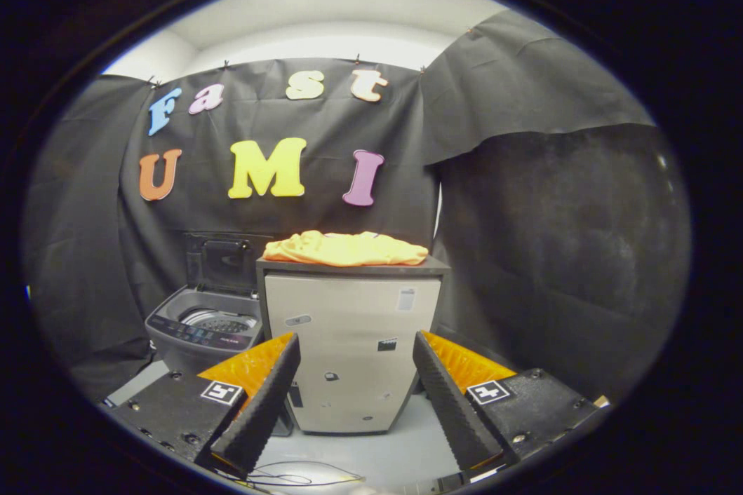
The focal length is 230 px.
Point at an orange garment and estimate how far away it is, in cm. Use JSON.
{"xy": [367, 249], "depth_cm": 49.5}
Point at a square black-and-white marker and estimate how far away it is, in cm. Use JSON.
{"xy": [221, 392], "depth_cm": 6.1}
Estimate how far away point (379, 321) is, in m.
0.43
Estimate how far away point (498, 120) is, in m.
0.46
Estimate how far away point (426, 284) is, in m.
0.43
